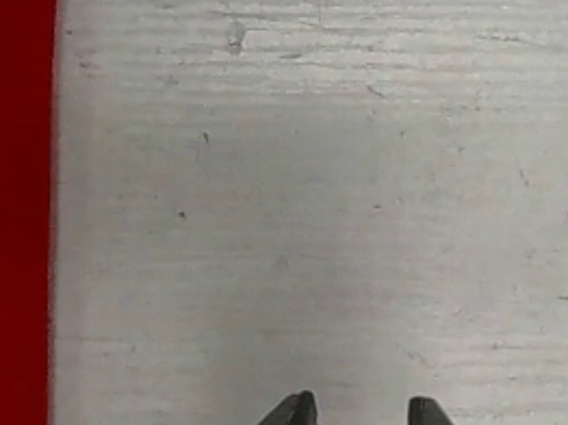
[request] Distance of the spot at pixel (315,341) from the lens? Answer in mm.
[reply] Somewhere near 194 millimetres.
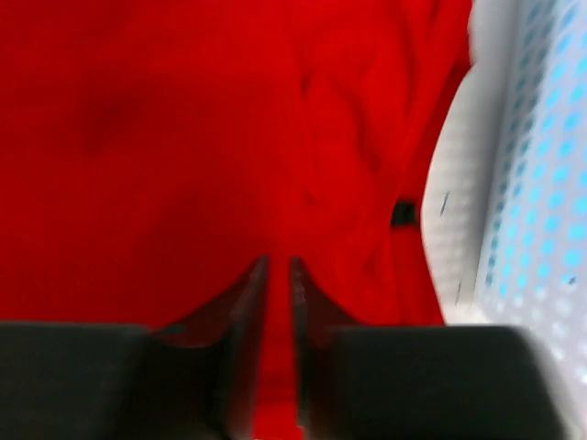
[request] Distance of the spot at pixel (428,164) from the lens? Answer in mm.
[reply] Somewhere near 197 millimetres.
